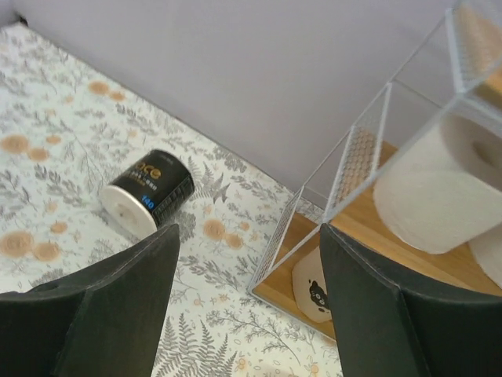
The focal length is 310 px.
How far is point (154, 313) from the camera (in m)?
0.113
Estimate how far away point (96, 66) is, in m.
0.662
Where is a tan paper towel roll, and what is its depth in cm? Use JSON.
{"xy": [485, 247], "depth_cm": 33.9}
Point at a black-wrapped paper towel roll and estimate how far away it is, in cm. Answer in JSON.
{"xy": [145, 195], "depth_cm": 42.5}
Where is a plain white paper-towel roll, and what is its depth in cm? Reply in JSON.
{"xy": [438, 198], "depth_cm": 28.2}
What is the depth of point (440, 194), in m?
0.279
